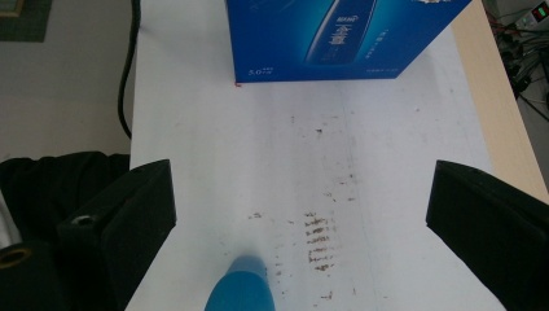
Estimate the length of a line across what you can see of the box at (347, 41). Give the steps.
Real size: about 23.9 cm
Edge pixels: (232, 41), (430, 41)
Apparent size = 430 - 232 = 198 px
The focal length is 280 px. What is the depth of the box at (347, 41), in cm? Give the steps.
Distance from the camera = focal length * real size / apparent size = 280 * 23.9 / 198 = 33.8 cm
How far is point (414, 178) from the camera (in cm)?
38.9
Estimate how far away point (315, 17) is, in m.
0.289
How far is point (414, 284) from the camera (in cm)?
35.2
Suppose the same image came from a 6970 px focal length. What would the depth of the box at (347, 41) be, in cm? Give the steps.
Distance from the camera = focal length * real size / apparent size = 6970 * 23.9 / 198 = 841.3 cm
